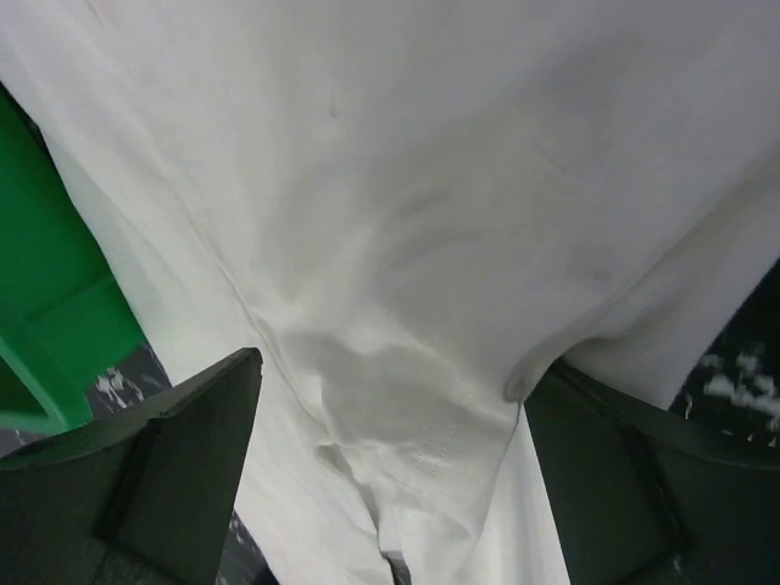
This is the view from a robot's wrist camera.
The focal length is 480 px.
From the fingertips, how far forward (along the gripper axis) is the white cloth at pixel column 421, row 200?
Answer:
Close to 1.8 cm.
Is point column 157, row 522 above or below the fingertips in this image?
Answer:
Point column 157, row 522 appears below the fingertips in the image.
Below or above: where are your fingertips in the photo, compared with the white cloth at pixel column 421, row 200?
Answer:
In the photo, the fingertips are below the white cloth at pixel column 421, row 200.
